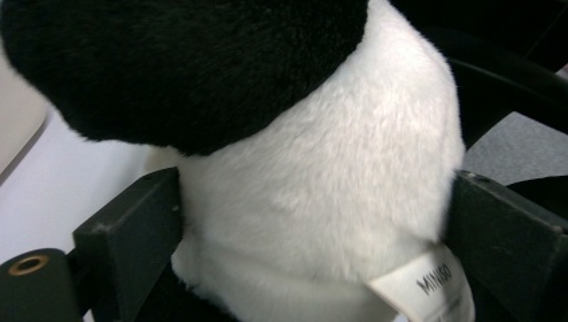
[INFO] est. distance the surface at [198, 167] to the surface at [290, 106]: 0.032 meters
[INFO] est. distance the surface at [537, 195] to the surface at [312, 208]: 0.354 meters
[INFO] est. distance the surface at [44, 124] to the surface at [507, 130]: 1.781 meters
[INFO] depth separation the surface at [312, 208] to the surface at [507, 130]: 1.365 meters
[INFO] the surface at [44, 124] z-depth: 0.234 meters
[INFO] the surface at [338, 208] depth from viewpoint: 0.073 meters
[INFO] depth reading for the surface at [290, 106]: 0.069 meters
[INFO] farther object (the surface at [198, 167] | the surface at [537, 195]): the surface at [537, 195]
